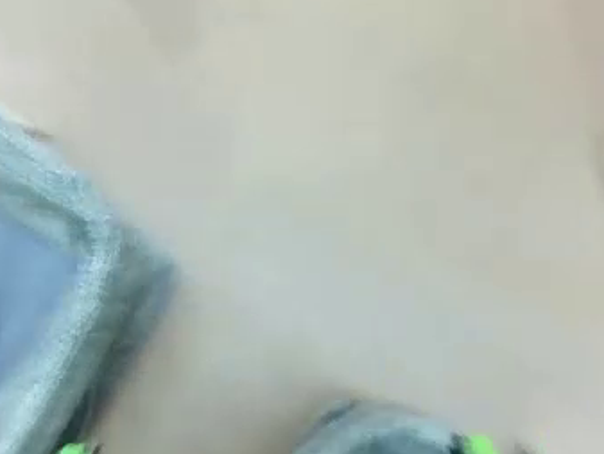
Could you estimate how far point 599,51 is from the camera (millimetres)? 366 millimetres
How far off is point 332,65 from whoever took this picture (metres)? 0.338 metres
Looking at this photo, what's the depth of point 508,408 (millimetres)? 308 millimetres
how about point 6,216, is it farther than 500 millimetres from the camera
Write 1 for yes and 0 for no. 0
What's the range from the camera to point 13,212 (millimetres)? 281 millimetres
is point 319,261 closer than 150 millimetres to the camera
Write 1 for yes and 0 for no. 0
